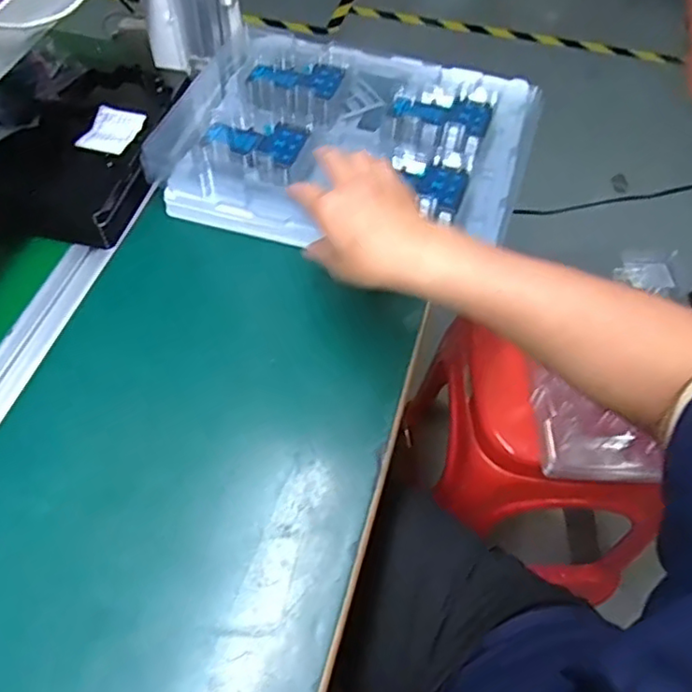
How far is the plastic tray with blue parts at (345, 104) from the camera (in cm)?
63.3
